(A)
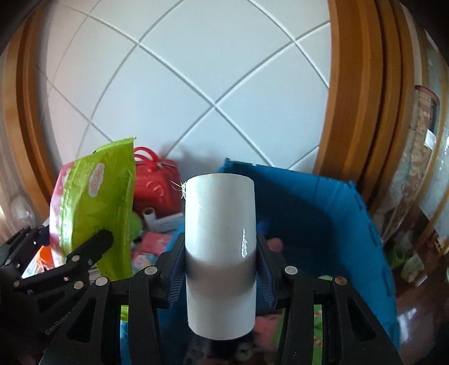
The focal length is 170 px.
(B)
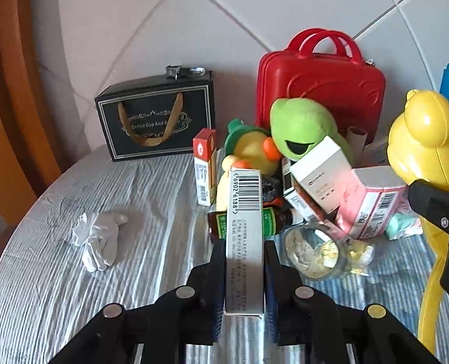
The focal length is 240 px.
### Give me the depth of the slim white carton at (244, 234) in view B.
106 millimetres

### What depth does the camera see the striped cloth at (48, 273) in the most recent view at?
312 millimetres

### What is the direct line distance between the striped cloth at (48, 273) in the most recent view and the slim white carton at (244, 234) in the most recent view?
403 millimetres

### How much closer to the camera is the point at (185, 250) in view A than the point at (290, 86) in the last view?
314 millimetres

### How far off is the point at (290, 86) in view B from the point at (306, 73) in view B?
43 millimetres

